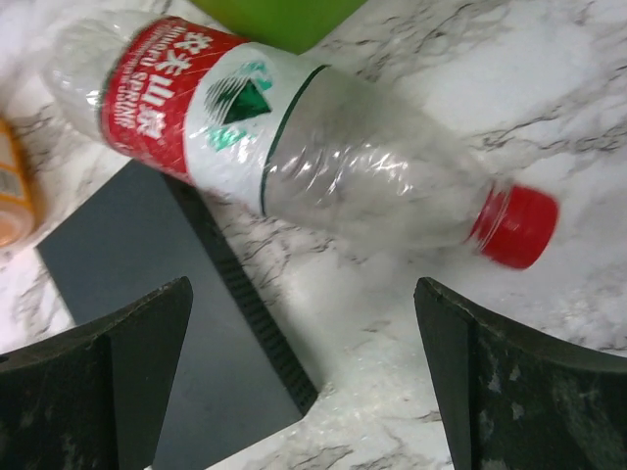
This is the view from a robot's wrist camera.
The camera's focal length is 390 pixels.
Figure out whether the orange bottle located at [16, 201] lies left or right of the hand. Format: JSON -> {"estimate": "left"}
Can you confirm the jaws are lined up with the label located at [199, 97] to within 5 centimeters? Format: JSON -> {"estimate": false}
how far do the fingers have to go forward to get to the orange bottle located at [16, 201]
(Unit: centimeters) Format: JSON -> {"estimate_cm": 8.4}
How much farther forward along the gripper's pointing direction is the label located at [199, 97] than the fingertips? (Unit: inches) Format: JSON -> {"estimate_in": 2.2}
